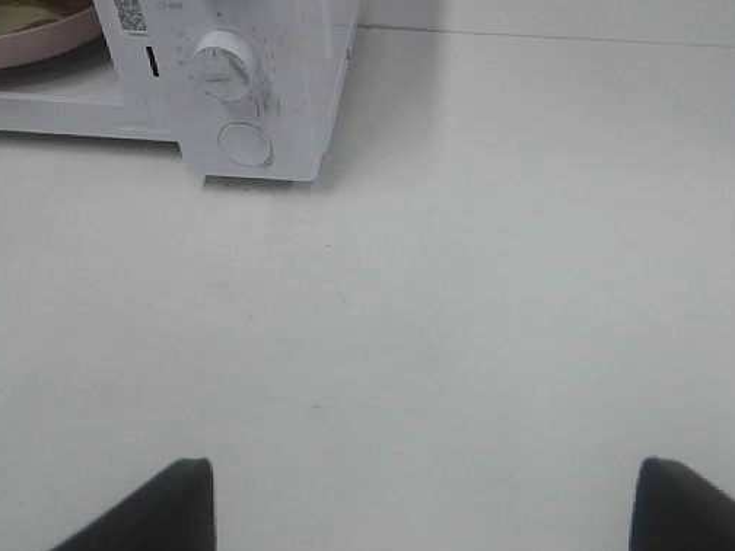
Say whether the arm needs to shift left or right to align with the microwave at column 234, row 80. Left
Please report the distance between the lens and the microwave at column 234, row 80. 44.0 cm
